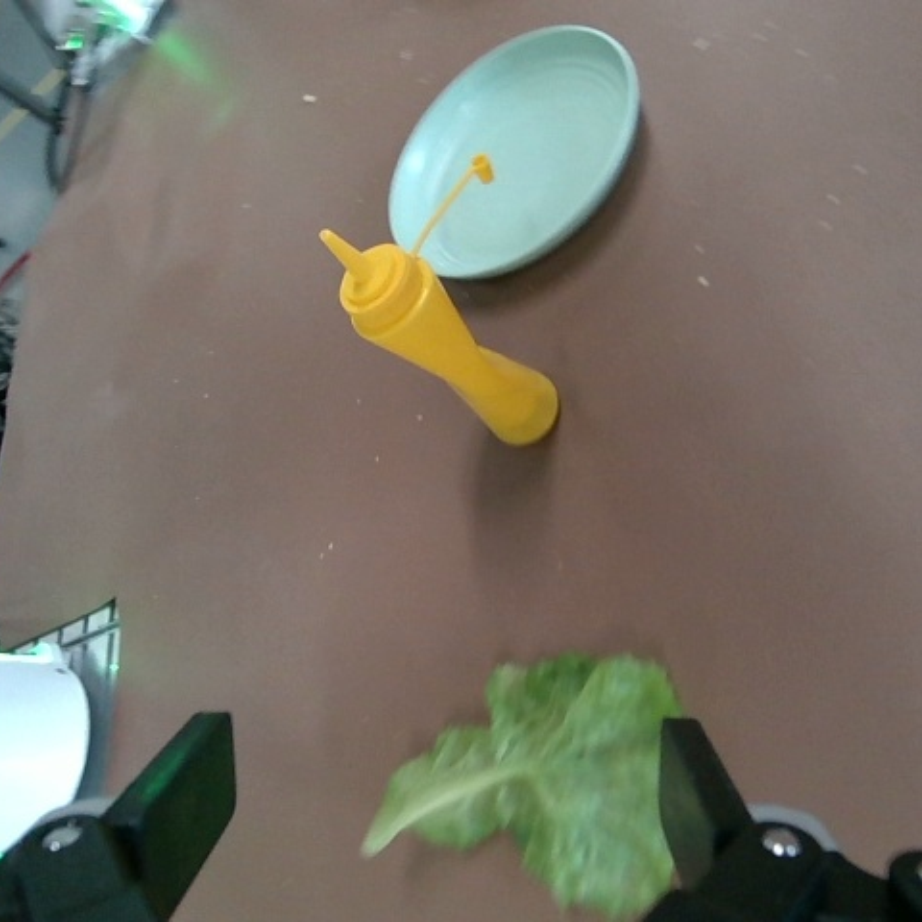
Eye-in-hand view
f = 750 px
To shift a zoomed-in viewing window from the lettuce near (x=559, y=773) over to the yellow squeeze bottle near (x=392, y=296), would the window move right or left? Left.
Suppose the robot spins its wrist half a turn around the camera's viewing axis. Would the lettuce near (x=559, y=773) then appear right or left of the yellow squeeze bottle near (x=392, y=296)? Left.
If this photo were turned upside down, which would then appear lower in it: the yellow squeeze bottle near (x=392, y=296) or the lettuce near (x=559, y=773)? The yellow squeeze bottle.
